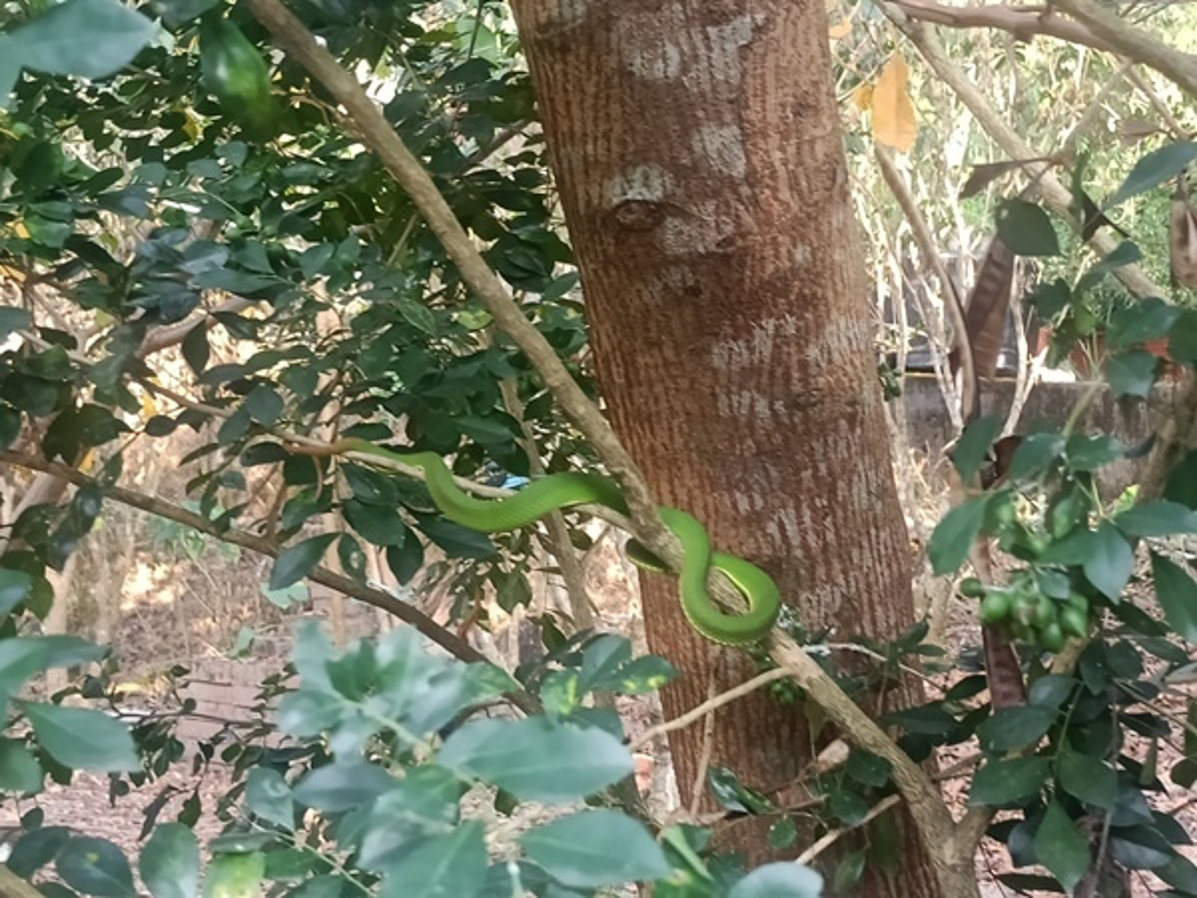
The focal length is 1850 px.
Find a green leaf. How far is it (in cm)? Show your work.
Location: (537, 757)
Opposite edges: (441, 749), (631, 767)
Apparent span = √((631 - 441)² + (767 - 749)²) = 191 px
Actual span ≈ 7.3 cm
Distance from the camera = focal length · actual span / apparent span = 1850 · 7.3 / 191 = 70.7 cm
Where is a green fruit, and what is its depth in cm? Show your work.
Location: (236, 72)
Opposite edges: (206, 16), (262, 130)
Apparent span = √((262 - 206)² + (130 - 16)²) = 127 px
Actual span ≈ 6.7 cm
Distance from the camera = focal length · actual span / apparent span = 1850 · 6.7 / 127 = 97.6 cm
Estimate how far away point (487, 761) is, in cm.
71.6
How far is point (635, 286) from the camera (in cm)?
129.7
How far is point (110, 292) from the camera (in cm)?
130.4
